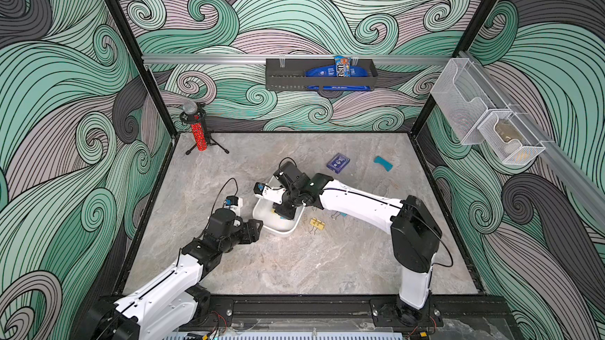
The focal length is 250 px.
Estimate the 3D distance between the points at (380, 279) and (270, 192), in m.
0.450
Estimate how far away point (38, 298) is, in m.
0.585
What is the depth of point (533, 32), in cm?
69.1
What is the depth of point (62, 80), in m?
0.653
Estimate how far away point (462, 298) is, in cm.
77.8
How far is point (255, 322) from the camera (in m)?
0.736
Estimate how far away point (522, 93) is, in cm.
71.8
